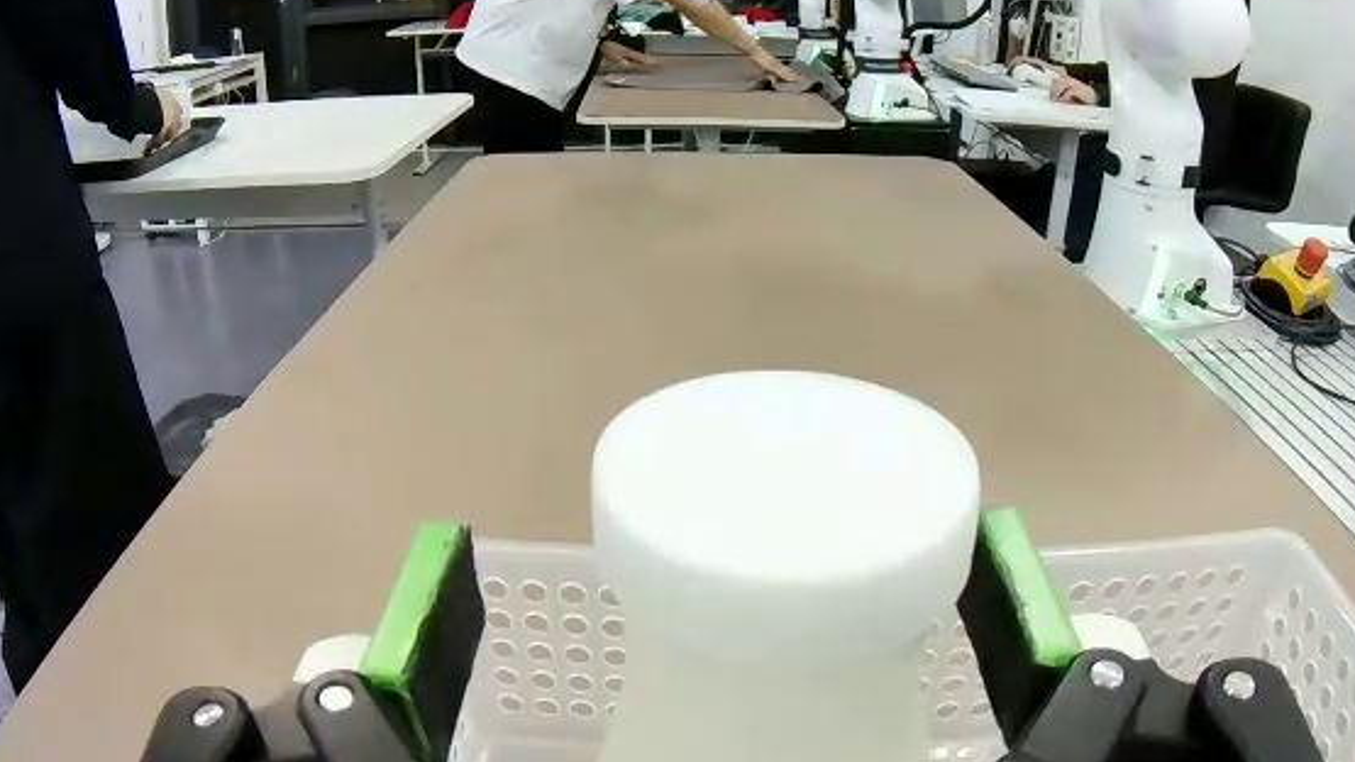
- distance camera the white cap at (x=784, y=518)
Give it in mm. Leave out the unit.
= 105
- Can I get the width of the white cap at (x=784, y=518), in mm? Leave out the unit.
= 49
